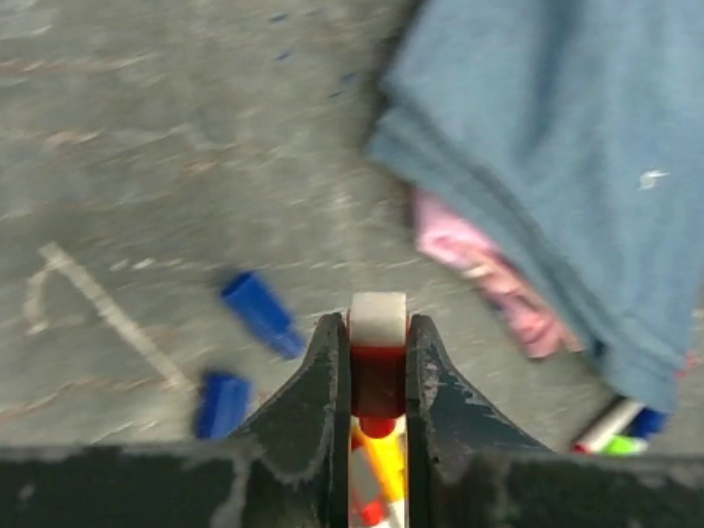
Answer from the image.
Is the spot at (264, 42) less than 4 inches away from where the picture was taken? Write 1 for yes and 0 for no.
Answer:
0
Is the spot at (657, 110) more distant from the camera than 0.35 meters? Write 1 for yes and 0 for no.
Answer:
0
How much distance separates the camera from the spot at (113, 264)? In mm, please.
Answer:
192 millimeters
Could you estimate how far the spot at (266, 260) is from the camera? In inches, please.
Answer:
8.6 inches
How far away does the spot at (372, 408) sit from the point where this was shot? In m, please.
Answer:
0.131 meters
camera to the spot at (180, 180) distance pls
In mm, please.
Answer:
203 millimeters
